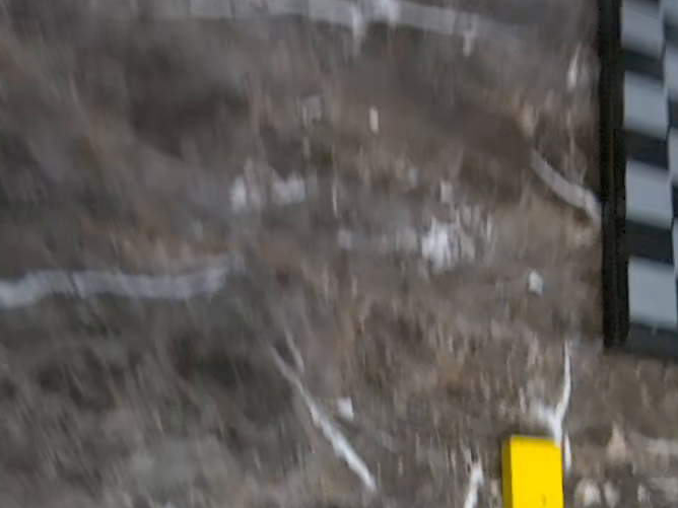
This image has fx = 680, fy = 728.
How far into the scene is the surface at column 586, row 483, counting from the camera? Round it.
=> around 36 cm
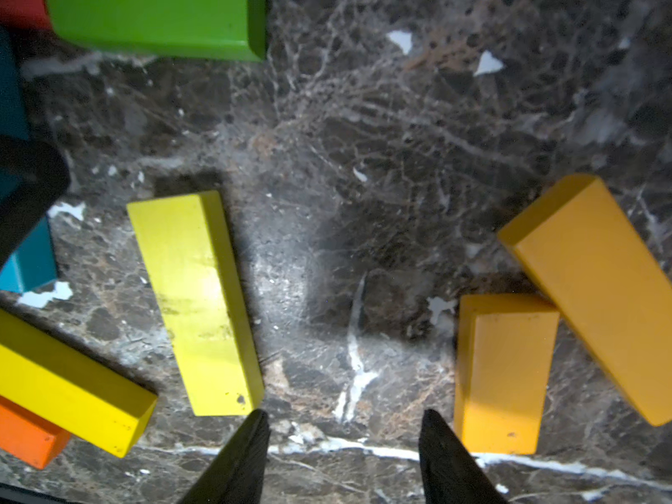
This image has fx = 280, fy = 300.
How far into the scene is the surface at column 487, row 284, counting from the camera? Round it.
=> around 11 cm
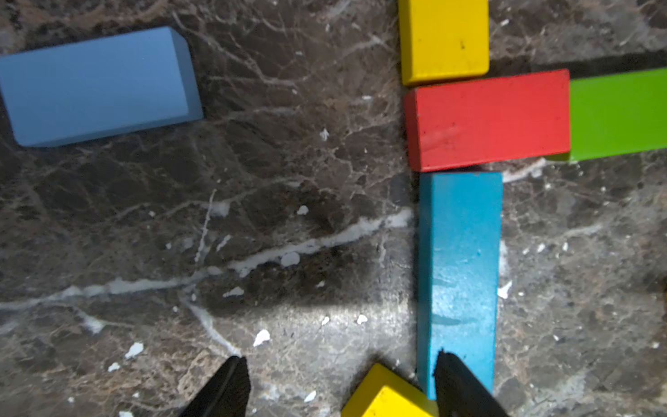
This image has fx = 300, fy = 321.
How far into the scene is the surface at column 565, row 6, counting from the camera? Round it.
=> around 12 cm
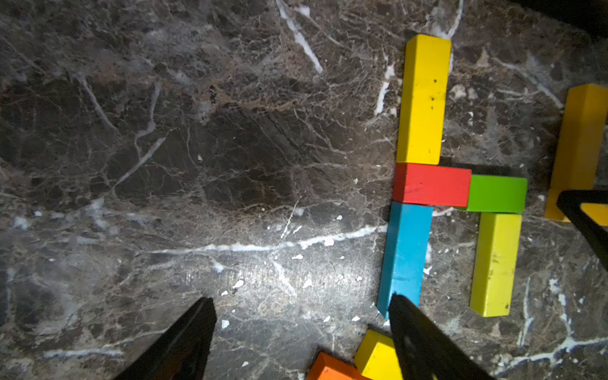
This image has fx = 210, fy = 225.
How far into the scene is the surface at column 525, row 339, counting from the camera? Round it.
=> around 22 cm
